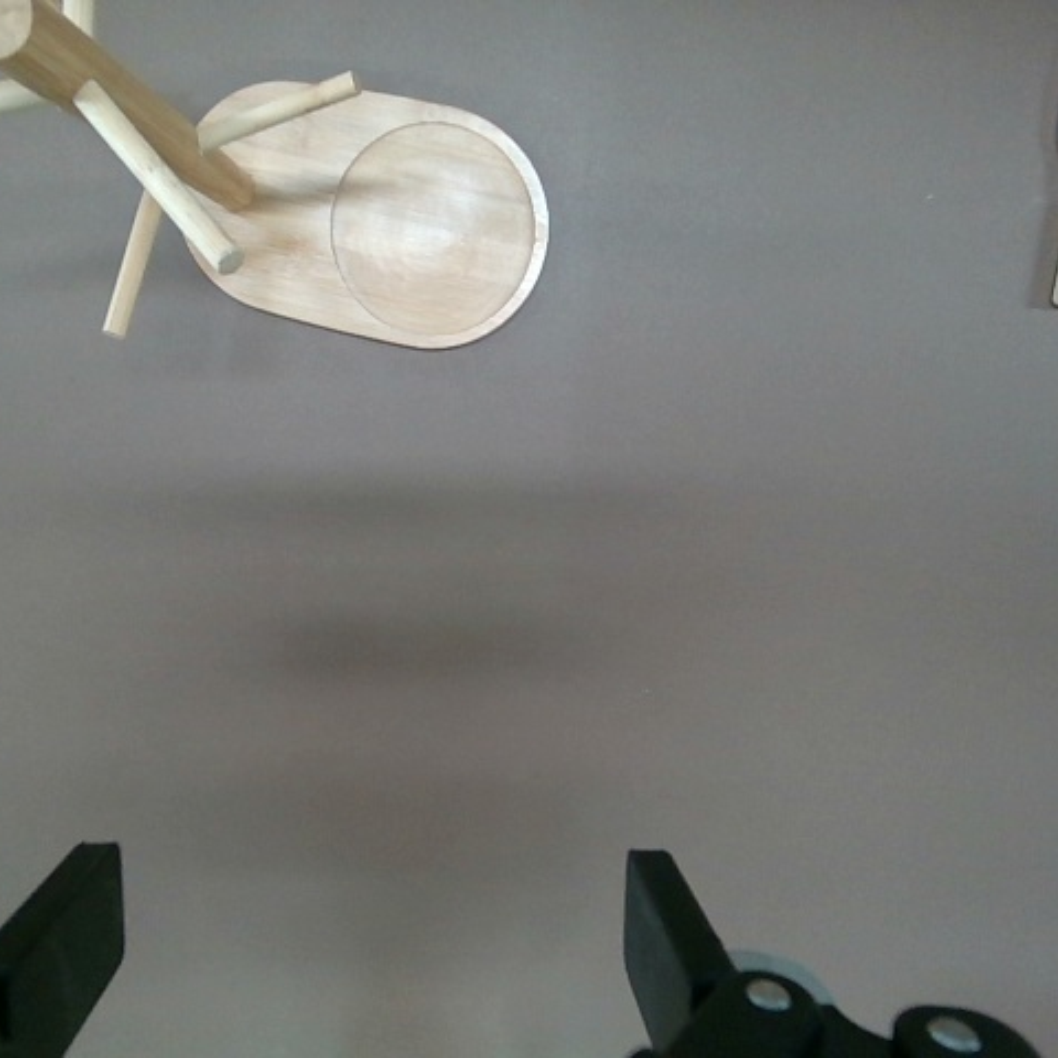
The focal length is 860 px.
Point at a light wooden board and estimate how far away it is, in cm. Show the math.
Position in the image: (393, 225)
Edge pixels: (256, 188), (545, 252)
Apparent size = √((545 − 256)² + (252 − 188)²) = 296 px
True size ≈ 17.2 cm
Distance = focal length × true size ÷ apparent size = 860 × 17.2 ÷ 296 = 50.0 cm
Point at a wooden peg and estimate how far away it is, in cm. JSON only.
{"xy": [25, 38], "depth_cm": 22.1}
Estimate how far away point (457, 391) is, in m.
0.53
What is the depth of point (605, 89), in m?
0.49
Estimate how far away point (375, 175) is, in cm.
49.2
